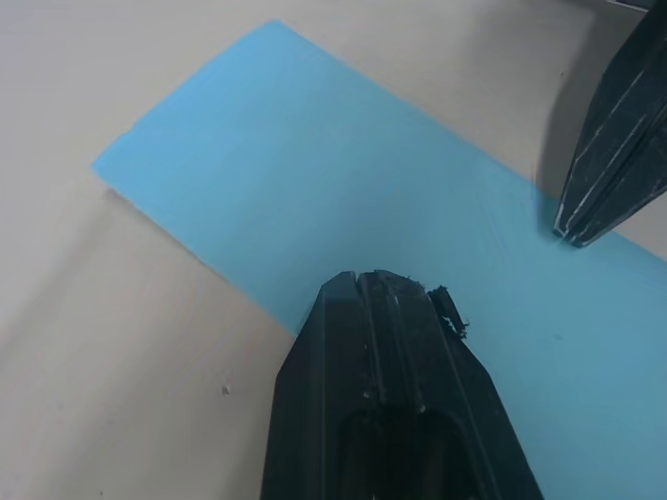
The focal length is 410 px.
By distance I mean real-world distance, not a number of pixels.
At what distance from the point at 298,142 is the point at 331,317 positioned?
0.064 meters

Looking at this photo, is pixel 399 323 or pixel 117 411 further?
pixel 117 411

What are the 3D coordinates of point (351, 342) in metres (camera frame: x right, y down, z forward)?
(0.003, 0.015, 0.065)

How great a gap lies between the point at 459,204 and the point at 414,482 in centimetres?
7.2

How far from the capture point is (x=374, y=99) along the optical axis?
0.125m

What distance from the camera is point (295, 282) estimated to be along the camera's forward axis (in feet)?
0.327

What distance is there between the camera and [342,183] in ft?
0.364

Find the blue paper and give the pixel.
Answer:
(312, 176)

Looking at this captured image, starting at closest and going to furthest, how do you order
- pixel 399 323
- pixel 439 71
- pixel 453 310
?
pixel 399 323, pixel 453 310, pixel 439 71

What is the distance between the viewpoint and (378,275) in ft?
0.268

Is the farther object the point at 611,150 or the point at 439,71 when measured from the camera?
the point at 439,71

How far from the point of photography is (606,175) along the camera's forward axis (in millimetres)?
90

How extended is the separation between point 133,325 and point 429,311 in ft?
0.243

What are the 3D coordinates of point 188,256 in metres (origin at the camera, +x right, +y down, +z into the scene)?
(-0.038, 0.002, 0.106)

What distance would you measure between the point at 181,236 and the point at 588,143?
101mm

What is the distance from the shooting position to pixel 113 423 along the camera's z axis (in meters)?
0.095

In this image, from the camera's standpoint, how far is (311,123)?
11.9 cm

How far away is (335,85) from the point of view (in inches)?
4.98
